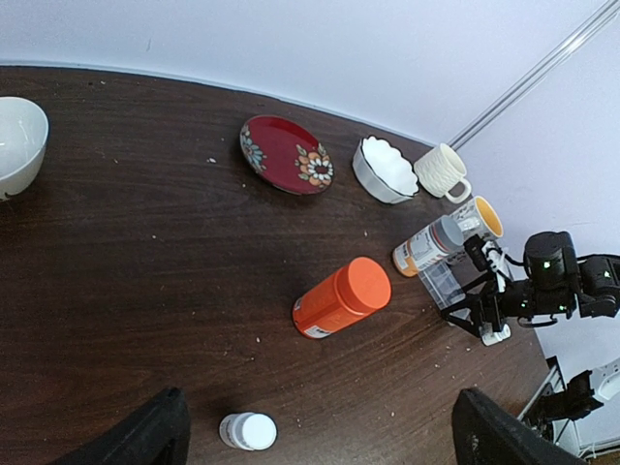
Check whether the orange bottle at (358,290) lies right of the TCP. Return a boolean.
true

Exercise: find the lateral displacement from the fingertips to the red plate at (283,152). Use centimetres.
5.9 cm to the left, roughly.

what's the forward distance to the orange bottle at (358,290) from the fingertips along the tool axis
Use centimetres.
Around 17.9 cm to go.

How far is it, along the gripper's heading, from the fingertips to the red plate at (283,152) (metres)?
That'd be 0.430 m.

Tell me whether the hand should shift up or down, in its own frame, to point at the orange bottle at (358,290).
It's down in the gripper's frame.

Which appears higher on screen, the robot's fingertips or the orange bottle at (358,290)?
The orange bottle at (358,290) is higher in the photo.

